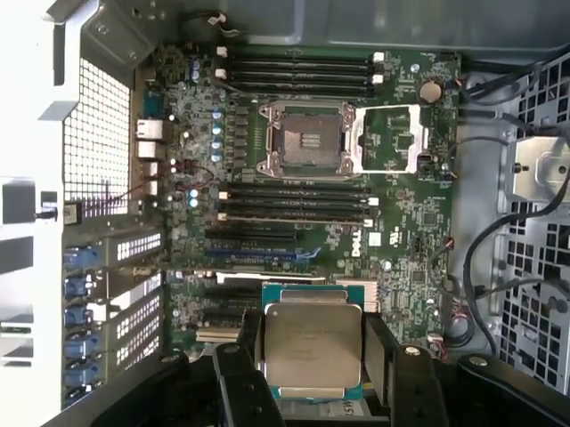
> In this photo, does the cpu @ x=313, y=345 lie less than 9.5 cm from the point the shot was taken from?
nope
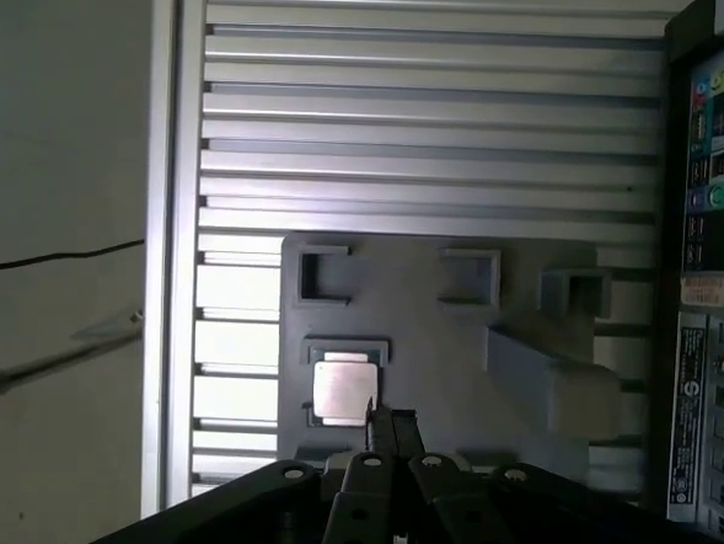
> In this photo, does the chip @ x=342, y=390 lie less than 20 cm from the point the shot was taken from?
nope
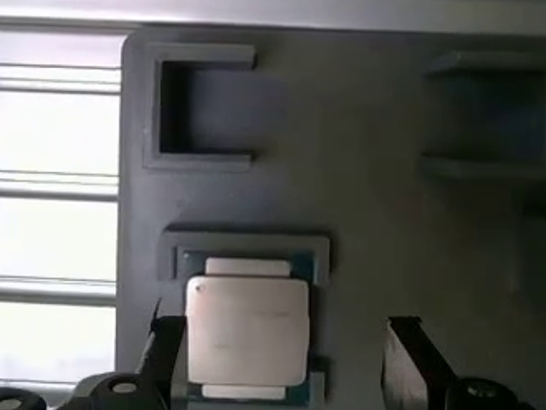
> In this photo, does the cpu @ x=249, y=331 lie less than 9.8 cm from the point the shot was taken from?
nope
